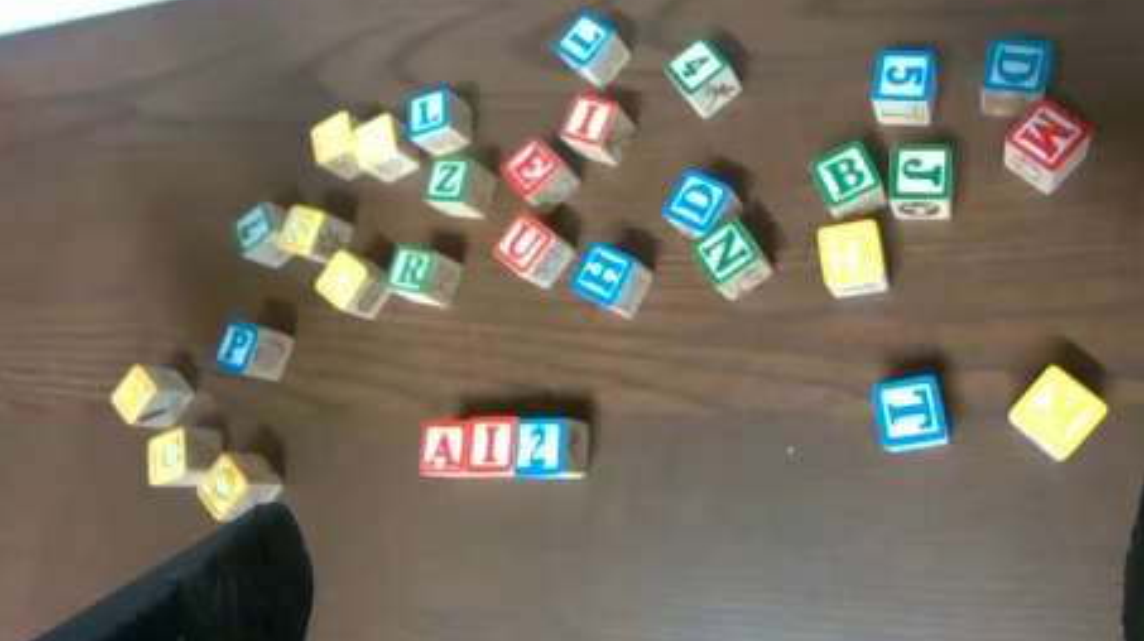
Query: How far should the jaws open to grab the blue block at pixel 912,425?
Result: 3.1 cm
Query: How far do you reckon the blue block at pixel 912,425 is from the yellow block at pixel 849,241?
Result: 9.6 cm
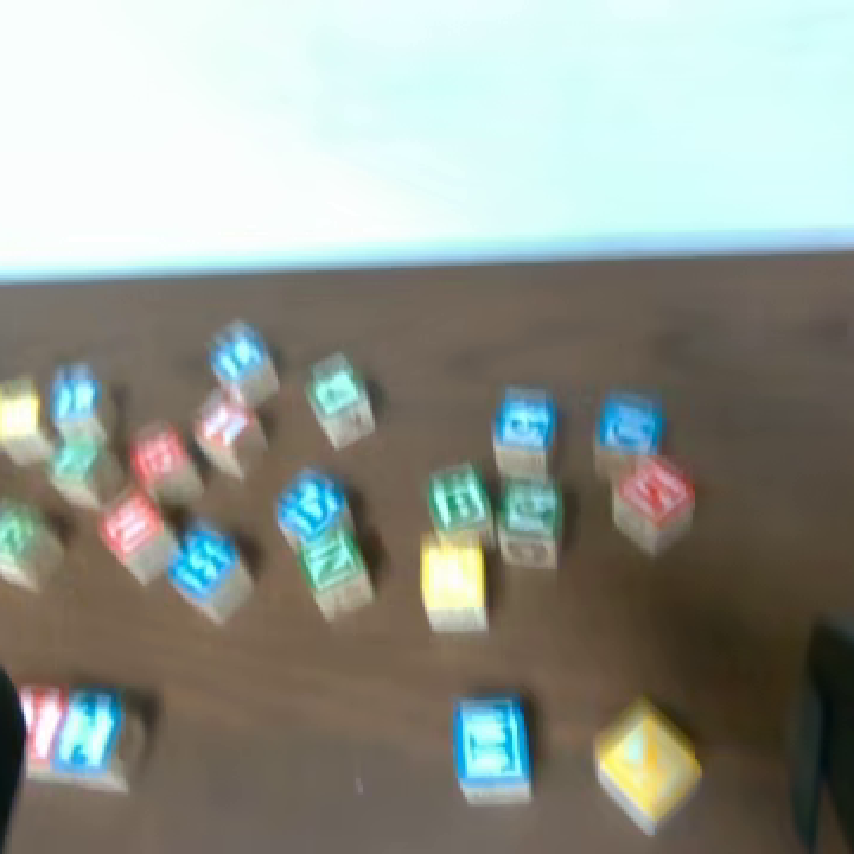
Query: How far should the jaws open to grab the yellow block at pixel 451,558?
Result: 3.0 cm
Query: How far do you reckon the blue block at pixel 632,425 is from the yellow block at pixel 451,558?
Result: 12.6 cm
